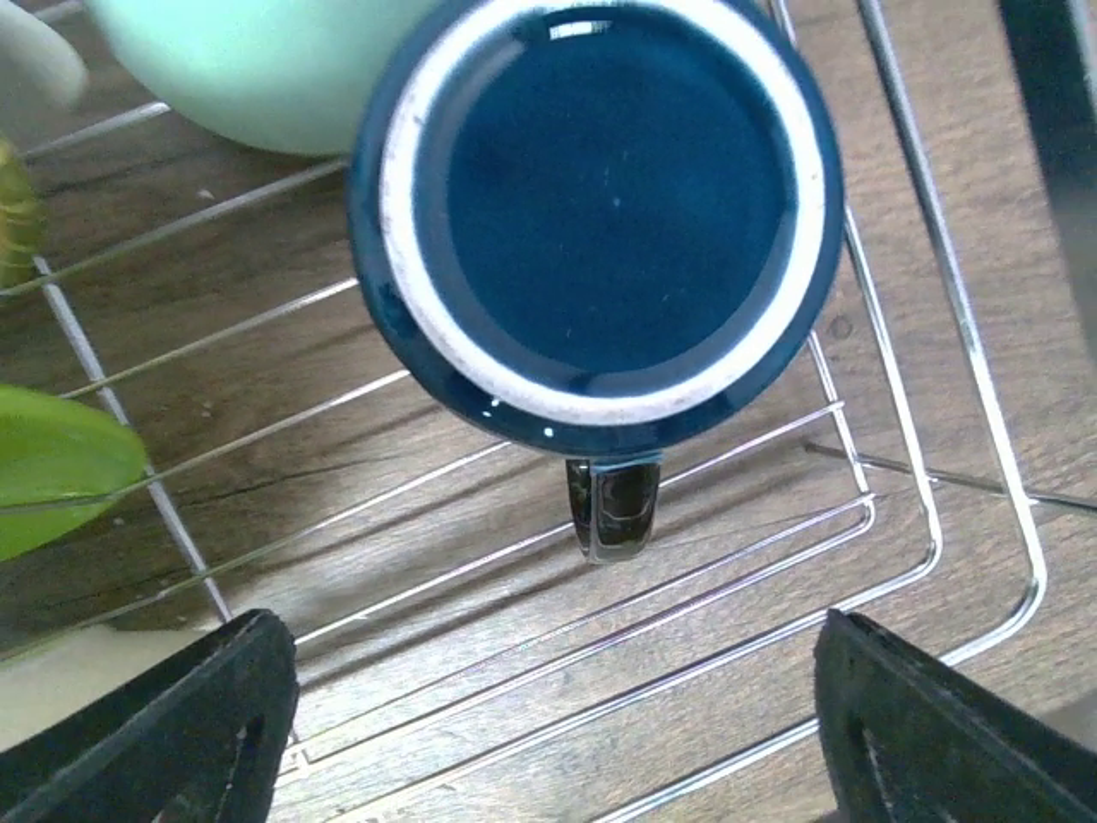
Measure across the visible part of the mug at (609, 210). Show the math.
Actual size ~ 7.9 cm
Edge pixels: (425, 388), (786, 41)
Size in the image = sqrt((786 - 425)**2 + (388 - 41)**2) = 501 px
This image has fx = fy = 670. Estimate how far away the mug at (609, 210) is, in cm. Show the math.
Distance = focal length * actual size / size in the image = 670 * 7.9 / 501 = 10.6 cm
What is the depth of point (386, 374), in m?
0.215
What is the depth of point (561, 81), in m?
0.104
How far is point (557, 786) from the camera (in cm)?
24.1
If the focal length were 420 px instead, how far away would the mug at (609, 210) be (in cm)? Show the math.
Distance = focal length * actual size / size in the image = 420 * 7.9 / 501 = 6.6 cm
